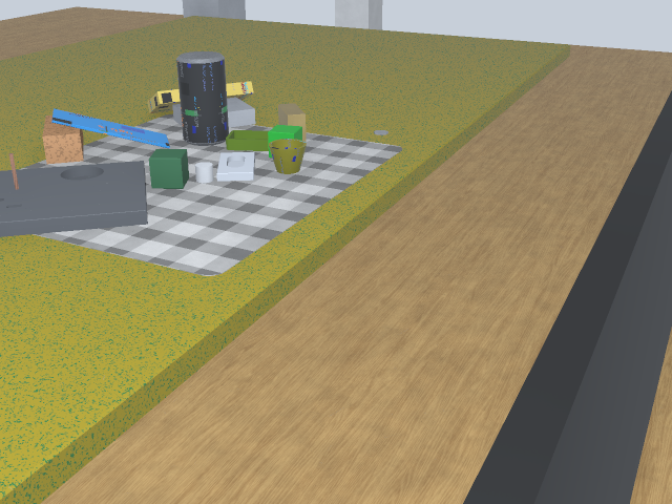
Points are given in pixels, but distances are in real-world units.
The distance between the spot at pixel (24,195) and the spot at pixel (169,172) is 16.7 centimeters.
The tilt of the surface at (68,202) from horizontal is 0°.
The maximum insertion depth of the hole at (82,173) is 1.3 centimeters.
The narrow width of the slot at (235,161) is 2.3 centimeters.
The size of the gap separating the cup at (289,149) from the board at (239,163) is 2.5 centimeters.
